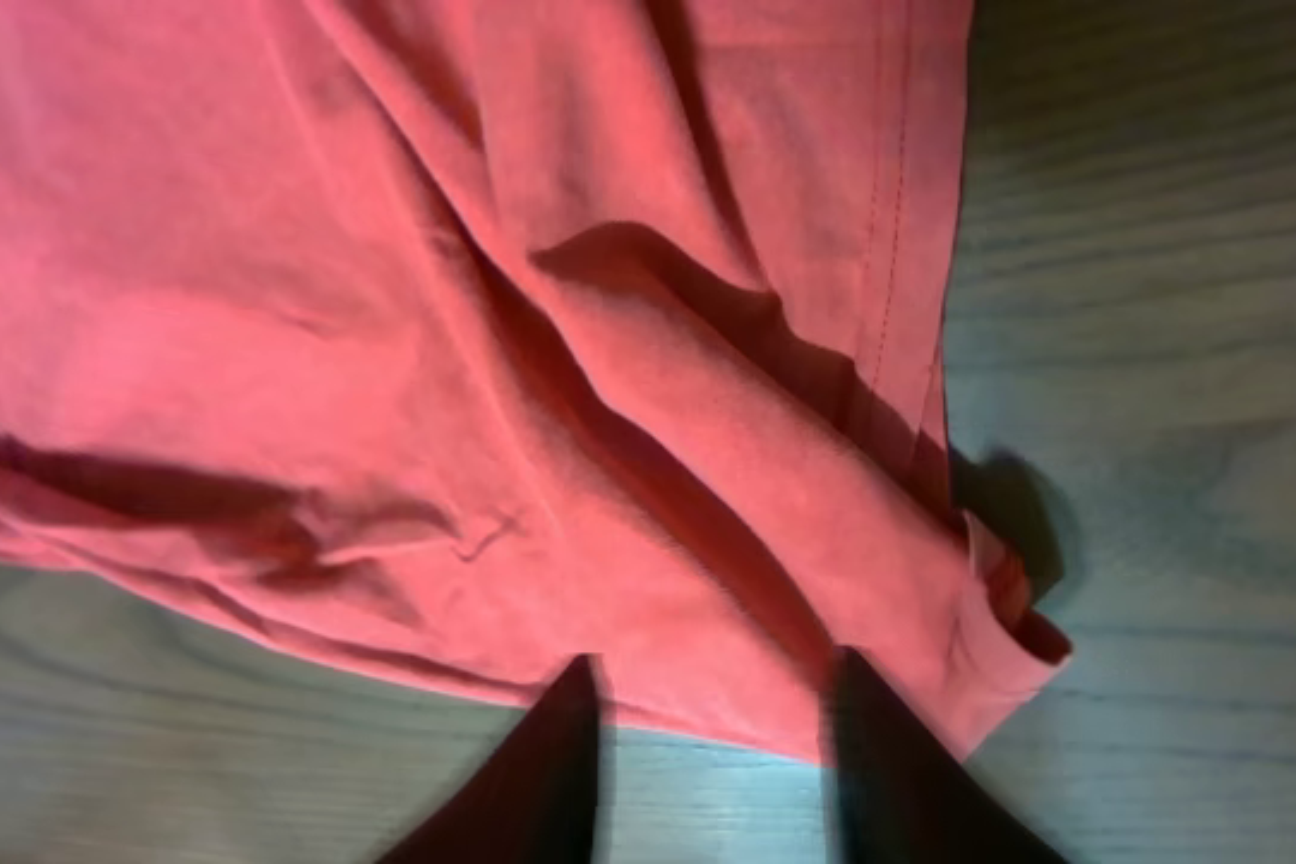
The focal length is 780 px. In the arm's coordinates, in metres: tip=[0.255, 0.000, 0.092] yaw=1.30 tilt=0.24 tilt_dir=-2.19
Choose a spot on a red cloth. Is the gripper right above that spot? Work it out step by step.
Red cloth: at (447, 279)
Where the gripper would land: (803, 449)
Error right in the image: about -0.091 m
Error up in the image: about 0.034 m
Image right, in the arm's axes = (cos(yaw), sin(yaw)) = (cos(1.30), sin(1.30)) = (0.267, 0.964)
Image up, in the arm's axes = (-sin(yaw), cos(yaw)) = (-0.964, 0.267)
Move = error right * image right + error up * image up = -0.091 * (0.267, 0.964) + 0.034 * (-0.964, 0.267) = (-0.057, -0.079) m
Goal = tip + move = (0.255, 0.000) + (-0.057, -0.079) = (0.198, -0.079) m
Distance to move = sqrt((-0.057)^2 + (-0.079)^2) = 0.097 m
Lined up (within 0.02 m)? 0.097 >= 0.02, so no
